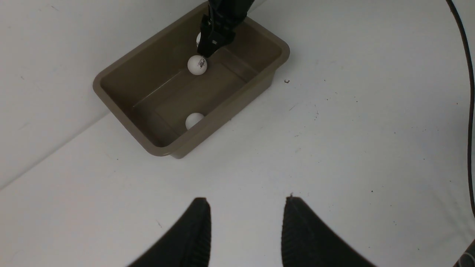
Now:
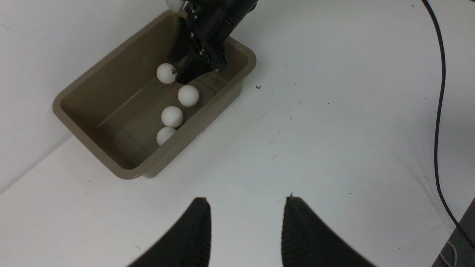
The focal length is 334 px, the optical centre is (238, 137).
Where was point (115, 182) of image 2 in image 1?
[144, 160]
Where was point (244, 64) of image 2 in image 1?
[277, 56]
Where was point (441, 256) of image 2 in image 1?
[457, 260]
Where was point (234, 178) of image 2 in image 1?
[257, 167]
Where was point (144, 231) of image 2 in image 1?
[167, 208]
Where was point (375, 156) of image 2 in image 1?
[399, 157]
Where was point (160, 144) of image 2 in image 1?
[188, 128]
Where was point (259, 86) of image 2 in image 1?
[287, 81]
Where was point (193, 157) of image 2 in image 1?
[219, 143]
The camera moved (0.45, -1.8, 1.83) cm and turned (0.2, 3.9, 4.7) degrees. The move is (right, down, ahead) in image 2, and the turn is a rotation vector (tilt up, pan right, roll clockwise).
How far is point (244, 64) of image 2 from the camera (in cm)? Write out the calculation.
In image 1: (277, 56)
Lens distortion: small
Corrected for the turn = (277, 56) rotated by (-0.2, -3.9, -4.7) degrees = (247, 56)
Parallax in y = 56 - 64 = -8 px, too small to triangulate
Depth ≈ 58.7 cm
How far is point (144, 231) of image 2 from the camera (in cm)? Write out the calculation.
In image 1: (167, 208)
Lens distortion: small
Corrected for the turn = (167, 208) rotated by (-0.2, -3.9, -4.7) degrees = (149, 217)
Parallax in y = 217 - 231 = -14 px
Pixels from centre = 217 - 137 = 80 px
Depth = (focal length × move down - pixels from centre × move ahead) / parallax = (334 × (-1.8) - 80 × 1.83) / (-14) = (-601.2 - 146.4) / (-14) = -747.6 / (-14) = 53.4 cm
